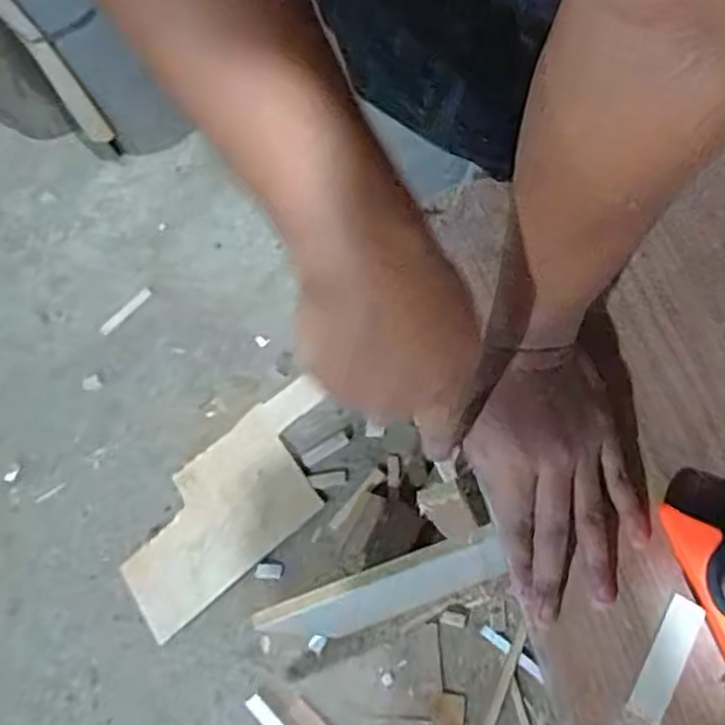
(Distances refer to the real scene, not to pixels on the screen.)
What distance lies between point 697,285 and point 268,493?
93.4 cm

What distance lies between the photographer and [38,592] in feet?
4.23

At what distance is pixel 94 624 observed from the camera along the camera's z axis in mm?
1247

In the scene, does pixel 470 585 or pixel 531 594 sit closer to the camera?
pixel 531 594

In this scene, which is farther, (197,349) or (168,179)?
(168,179)

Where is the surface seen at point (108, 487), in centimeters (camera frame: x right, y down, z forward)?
(-43.7, 21.4, 133.2)

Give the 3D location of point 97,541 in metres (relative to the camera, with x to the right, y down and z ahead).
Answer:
(-0.440, 0.298, 1.299)

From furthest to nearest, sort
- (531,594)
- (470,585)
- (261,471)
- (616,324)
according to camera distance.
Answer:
(261,471)
(470,585)
(616,324)
(531,594)

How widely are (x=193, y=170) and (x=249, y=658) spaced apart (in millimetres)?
980

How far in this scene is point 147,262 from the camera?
1.49 m

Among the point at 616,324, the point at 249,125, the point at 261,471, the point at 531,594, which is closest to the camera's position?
the point at 249,125

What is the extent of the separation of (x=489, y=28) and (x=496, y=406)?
0.728ft

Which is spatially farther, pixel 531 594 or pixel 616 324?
pixel 616 324

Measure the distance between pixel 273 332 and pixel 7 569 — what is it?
1.929 ft

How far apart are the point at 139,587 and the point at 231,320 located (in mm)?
491

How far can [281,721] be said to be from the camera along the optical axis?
1.10 m

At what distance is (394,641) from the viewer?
3.650 feet

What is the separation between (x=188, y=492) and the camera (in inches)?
50.91

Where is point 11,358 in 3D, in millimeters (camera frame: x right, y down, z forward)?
(-671, -18, 1475)

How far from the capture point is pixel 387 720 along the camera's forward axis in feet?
3.54

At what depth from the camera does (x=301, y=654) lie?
3.695ft

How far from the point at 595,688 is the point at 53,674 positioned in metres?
1.08

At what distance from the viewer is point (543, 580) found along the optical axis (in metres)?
0.40
